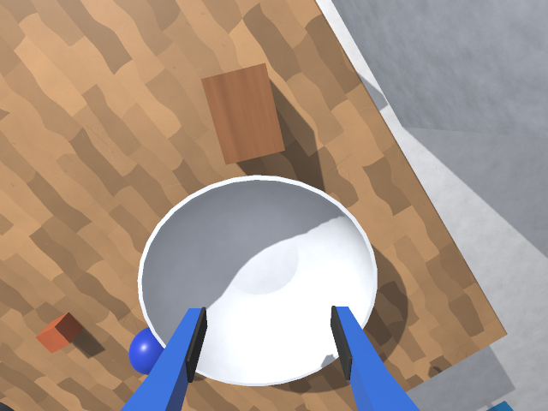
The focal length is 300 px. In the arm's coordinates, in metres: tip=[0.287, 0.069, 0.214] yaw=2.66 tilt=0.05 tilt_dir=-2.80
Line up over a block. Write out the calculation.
Block: at (244, 113)
Where the gripper would land: (263, 221)
Gap right in the image ~ -0.013 m
Gap up in the image ~ 0.095 m
Image right, in the arm's axes = (cos(yaw), sin(yaw)) = (cos(2.66), sin(2.66)) = (-0.886, 0.463)
Image up, in the arm's axes = (-sin(yaw), cos(yaw)) = (-0.463, -0.886)
Move = gap right * image right + gap up * image up = -0.013 * (-0.886, 0.463) + 0.095 * (-0.463, -0.886) = (-0.032, -0.090) m
New position = tip + move = (0.287, 0.069) + (-0.032, -0.090) = (0.255, -0.021) m
Distance to move = sqrt((-0.032)**2 + (-0.090)**2) = 0.096 m
Lined up already (within 0.02 m)? 0.096 >= 0.02, so no
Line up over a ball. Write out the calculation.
Ball: at (145, 351)
Where the gripper would land: (263, 221)
Gap right in the image ~ -0.109 m
Gap up in the image ~ -0.110 m
Image right, in the arm's axes = (cos(yaw), sin(yaw)) = (cos(2.66), sin(2.66)) = (-0.886, 0.463)
Image up, in the arm's axes = (-sin(yaw), cos(yaw)) = (-0.463, -0.886)
Move = gap right * image right + gap up * image up = -0.109 * (-0.886, 0.463) + (-0.110) * (-0.463, -0.886) = (0.148, 0.047) m
New position = tip + move = (0.287, 0.069) + (0.148, 0.047) = (0.435, 0.116) m
Distance to move = sqrt(0.148**2 + 0.047**2) = 0.155 m
Lined up already (within 0.02 m)? 0.155 >= 0.02, so no
